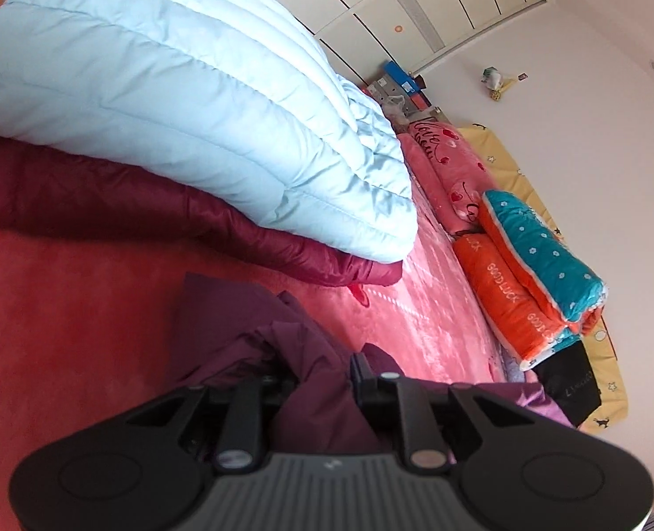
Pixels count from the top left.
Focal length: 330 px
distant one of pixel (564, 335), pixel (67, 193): pixel (564, 335)
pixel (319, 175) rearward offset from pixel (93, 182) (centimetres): 9.2
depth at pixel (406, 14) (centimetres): 169.0
